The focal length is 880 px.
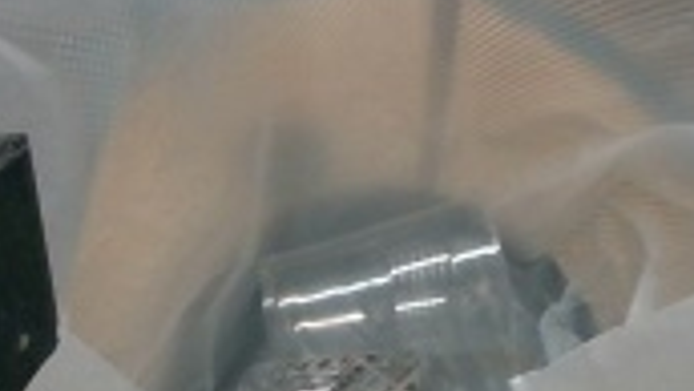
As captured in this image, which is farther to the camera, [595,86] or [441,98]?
[441,98]

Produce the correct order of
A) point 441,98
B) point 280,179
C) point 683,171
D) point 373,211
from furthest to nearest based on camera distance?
point 373,211, point 280,179, point 441,98, point 683,171

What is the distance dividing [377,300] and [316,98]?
8.9cm

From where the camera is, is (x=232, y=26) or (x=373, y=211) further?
(x=373, y=211)

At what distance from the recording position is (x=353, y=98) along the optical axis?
1.118 feet

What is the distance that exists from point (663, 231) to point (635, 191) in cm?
1.6

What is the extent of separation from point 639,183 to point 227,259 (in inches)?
6.40

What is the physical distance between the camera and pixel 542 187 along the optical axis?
33.2 centimetres

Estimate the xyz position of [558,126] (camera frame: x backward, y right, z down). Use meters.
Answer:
(-0.309, 0.076, -0.025)

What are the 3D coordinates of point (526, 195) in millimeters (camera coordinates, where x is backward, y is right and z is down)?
(-344, 72, 0)

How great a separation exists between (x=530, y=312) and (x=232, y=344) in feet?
0.407

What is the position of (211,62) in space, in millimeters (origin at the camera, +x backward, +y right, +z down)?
(-294, -44, -44)

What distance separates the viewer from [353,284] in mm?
368

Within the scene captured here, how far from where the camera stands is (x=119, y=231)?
11.40 inches

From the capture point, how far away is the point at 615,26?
0.859ft

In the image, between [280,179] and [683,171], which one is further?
[280,179]

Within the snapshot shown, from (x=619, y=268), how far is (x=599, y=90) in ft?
0.239

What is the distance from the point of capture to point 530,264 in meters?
0.366

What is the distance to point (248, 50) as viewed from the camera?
0.990ft

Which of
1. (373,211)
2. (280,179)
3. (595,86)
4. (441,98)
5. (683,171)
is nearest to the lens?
(683,171)

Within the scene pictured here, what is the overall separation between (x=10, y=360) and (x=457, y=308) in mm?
288

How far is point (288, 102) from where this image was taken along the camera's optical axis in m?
0.332

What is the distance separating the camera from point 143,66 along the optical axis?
0.268 m
